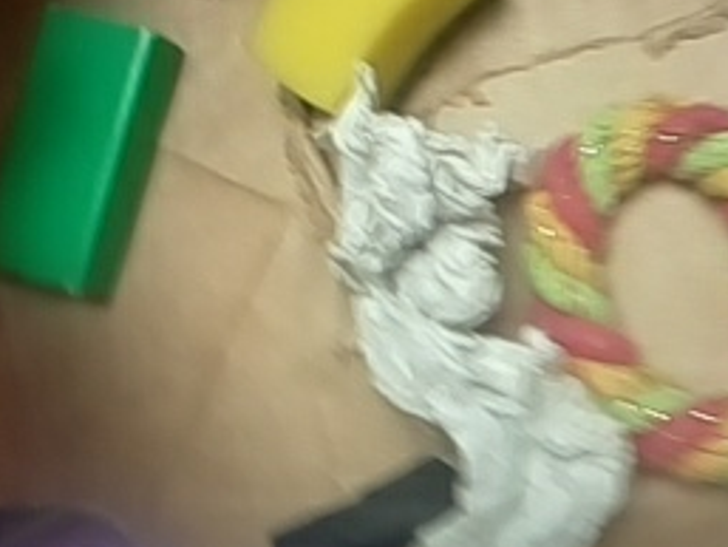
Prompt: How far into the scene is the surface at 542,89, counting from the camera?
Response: 21.3 cm

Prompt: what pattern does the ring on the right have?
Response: twisted multicolour stripes, like braided rope

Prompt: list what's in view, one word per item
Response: block, ring, cloth, cardboard

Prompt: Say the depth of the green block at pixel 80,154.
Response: 21.8 cm

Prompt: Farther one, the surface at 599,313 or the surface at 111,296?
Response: the surface at 111,296

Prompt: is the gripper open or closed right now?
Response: Can't tell, the gripper's jaws aren't clearly visible in this shot.

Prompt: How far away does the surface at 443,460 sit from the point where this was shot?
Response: 20.3 cm

